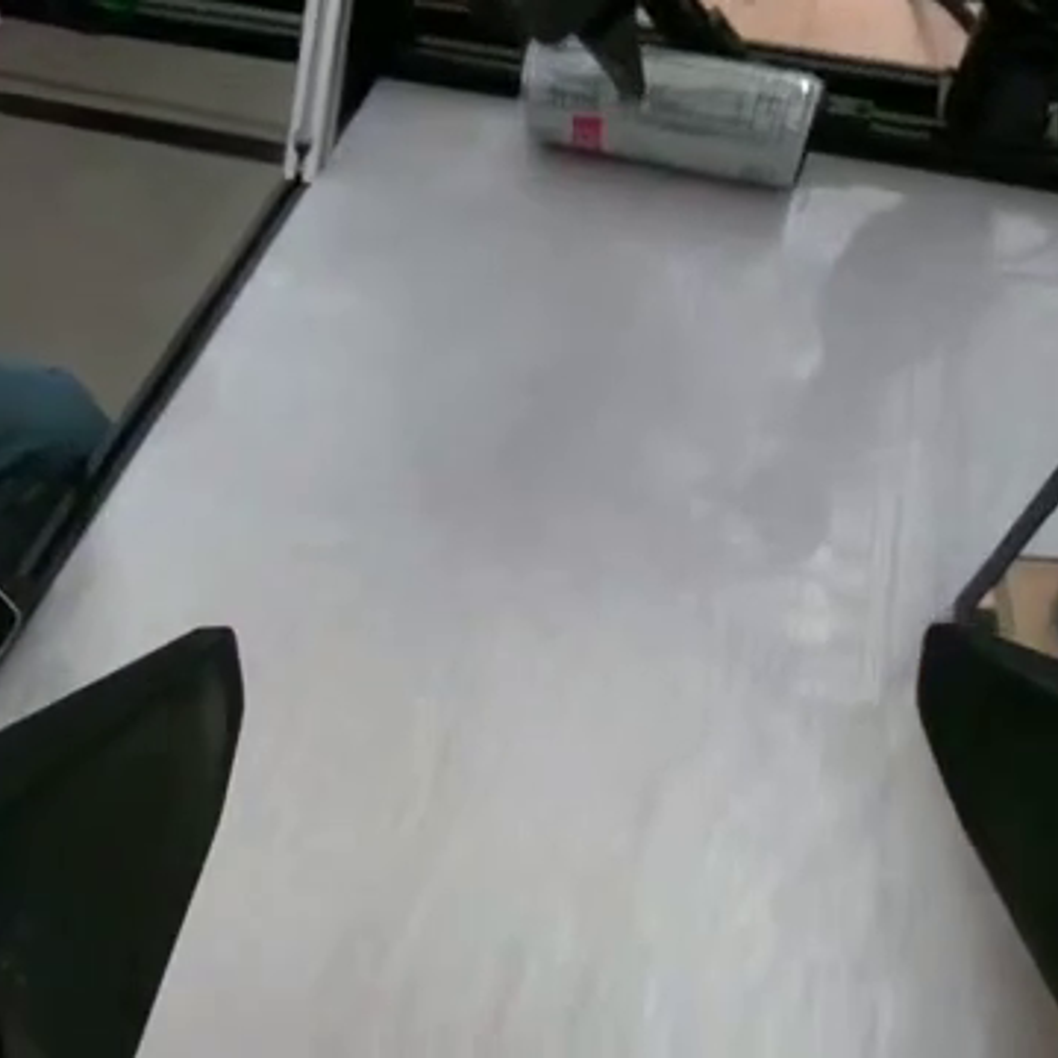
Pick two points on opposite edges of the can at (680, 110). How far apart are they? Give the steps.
True span: about 15.1 cm
Edges: (524, 83), (807, 133)
Span in pixels = sqrt((807 - 524)^2 + (133 - 83)^2) = 287 px
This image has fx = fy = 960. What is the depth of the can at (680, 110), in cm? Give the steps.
Distance = focal length * true span / span in pixels = 960 * 15.1 / 287 = 50.5 cm
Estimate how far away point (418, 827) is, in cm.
34.3
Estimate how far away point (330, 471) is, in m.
0.43
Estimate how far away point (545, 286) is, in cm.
49.6
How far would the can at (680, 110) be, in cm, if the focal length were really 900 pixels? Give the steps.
Distance = focal length * true span / span in pixels = 900 * 15.1 / 287 = 47.4 cm
